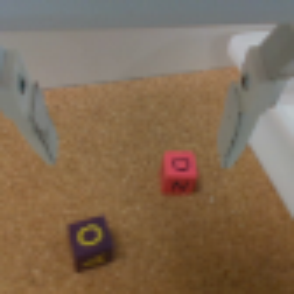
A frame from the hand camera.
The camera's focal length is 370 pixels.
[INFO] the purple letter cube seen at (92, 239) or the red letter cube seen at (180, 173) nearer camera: The purple letter cube
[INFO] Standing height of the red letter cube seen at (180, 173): 37 millimeters
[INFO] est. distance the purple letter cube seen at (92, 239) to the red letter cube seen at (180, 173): 119 millimeters
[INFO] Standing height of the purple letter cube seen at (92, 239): 37 millimeters
